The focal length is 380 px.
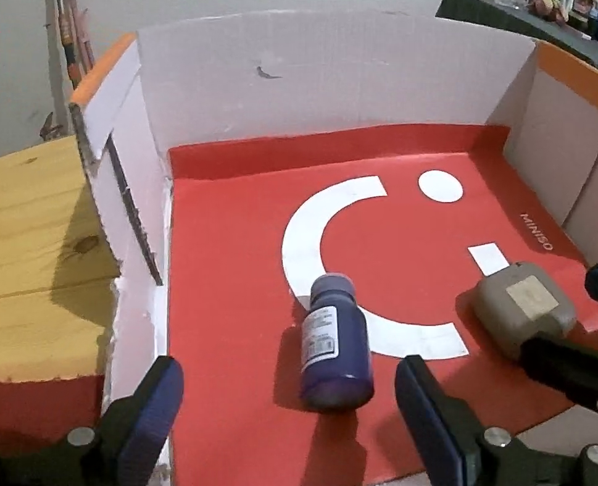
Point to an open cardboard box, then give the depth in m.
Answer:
[325,70], 0.216 m

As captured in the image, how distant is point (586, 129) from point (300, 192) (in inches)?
7.94

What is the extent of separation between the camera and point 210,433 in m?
0.132

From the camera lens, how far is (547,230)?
220mm

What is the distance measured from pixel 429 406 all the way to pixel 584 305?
0.161 m

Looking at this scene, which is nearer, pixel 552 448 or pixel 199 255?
pixel 552 448

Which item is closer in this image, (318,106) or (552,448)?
(552,448)

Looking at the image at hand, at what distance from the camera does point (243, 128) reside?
22.9cm

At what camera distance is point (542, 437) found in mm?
120

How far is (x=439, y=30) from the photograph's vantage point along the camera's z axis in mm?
205

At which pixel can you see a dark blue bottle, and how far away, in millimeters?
[336, 348], 131 millimeters

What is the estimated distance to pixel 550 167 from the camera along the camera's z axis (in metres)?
0.232

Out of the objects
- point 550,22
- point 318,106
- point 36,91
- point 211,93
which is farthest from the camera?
point 36,91

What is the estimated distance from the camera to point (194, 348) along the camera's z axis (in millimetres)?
161

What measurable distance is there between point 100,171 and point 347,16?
0.165 meters

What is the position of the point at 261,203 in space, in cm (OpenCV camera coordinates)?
(-2.3, -2.4, 23.0)

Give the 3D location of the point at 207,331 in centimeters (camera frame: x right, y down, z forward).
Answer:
(-4.2, 4.1, 16.7)

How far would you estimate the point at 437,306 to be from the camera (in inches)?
7.08

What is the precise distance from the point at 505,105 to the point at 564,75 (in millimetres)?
57
